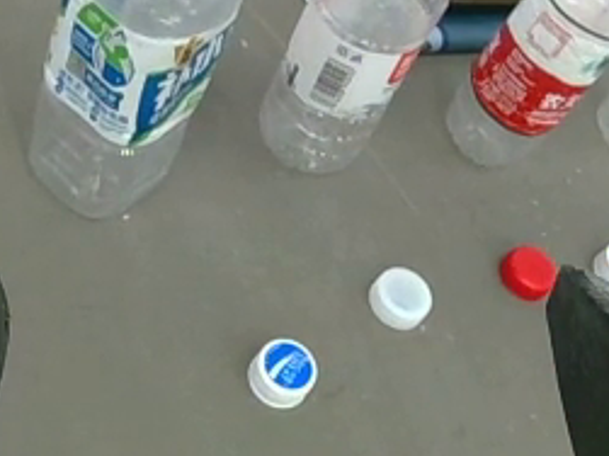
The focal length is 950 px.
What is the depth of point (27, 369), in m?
0.425
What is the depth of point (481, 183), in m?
0.593
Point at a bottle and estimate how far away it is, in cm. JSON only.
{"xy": [139, 37], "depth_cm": 38.1}
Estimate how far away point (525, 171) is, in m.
0.614
